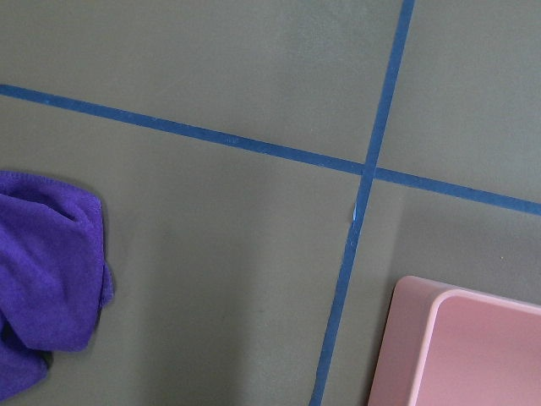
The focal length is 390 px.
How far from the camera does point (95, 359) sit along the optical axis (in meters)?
0.344

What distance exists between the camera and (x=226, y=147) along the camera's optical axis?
340 millimetres

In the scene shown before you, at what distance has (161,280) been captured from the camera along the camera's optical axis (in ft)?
1.121

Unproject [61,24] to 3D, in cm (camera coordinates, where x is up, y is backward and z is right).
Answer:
(15.7, -34.4, -18.6)

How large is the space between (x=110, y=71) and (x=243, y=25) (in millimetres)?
123

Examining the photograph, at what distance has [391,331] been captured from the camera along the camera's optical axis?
312 millimetres

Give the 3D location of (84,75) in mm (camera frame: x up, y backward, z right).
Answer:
(111, -343, -164)

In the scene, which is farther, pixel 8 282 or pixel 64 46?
pixel 64 46

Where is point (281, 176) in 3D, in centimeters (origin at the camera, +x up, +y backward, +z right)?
(2.2, -33.8, 0.8)

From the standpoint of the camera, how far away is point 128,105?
34.2 cm

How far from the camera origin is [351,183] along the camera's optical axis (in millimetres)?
337

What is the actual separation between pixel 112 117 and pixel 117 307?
6.55 inches

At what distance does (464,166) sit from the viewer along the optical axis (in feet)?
1.097

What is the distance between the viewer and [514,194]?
333mm

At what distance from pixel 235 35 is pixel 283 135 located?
0.097m

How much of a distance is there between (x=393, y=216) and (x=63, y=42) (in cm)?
32.6

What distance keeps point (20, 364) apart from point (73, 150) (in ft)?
0.613

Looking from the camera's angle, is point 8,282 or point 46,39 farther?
point 46,39

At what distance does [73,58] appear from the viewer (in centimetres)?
34.4

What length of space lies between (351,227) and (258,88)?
0.145 meters
